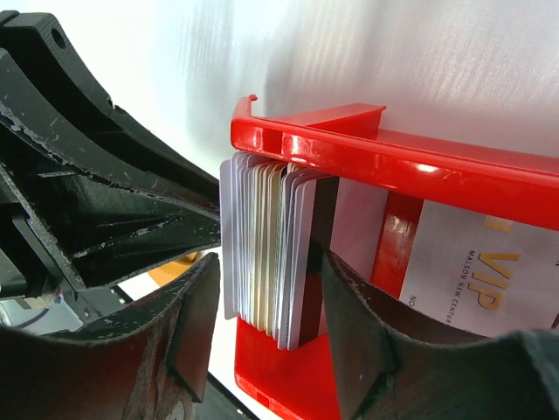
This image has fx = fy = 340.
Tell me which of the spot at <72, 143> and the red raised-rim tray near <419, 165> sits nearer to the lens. The red raised-rim tray near <419, 165>
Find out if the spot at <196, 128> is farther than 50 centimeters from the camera No
